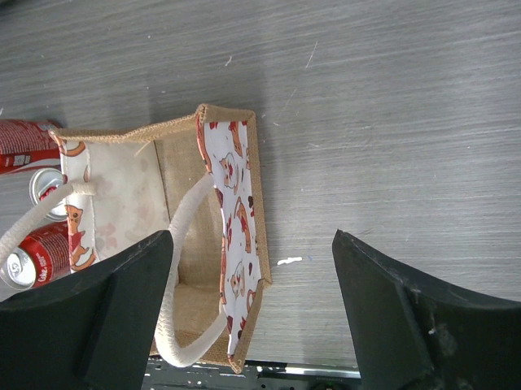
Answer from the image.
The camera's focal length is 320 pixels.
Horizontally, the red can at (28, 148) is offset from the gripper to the left.
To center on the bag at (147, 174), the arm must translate left.
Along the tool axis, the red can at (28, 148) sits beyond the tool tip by 20.0 cm.
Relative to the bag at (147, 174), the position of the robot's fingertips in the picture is lower.
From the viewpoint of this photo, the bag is 36.6 cm away.
